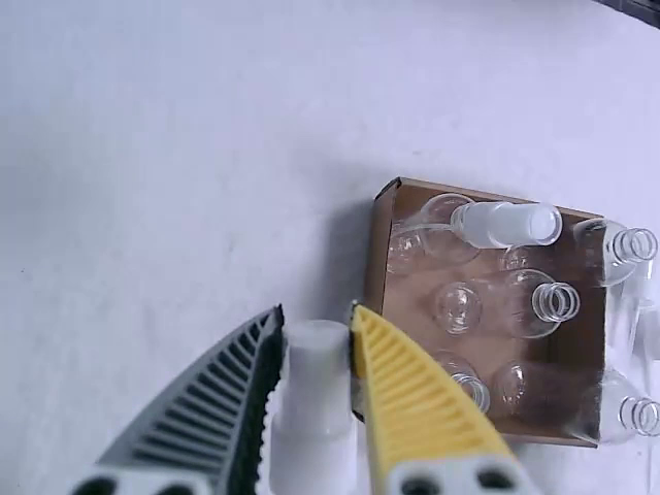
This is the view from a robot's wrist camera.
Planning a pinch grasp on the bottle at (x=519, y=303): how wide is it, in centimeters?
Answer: 4.7 cm.
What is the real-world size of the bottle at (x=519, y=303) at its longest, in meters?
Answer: 0.102 m.
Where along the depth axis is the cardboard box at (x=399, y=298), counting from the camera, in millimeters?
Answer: 335 mm.
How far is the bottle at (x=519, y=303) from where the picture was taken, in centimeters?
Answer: 35.3 cm.
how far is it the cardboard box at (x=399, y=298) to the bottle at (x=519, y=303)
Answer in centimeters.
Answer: 9.5 cm.
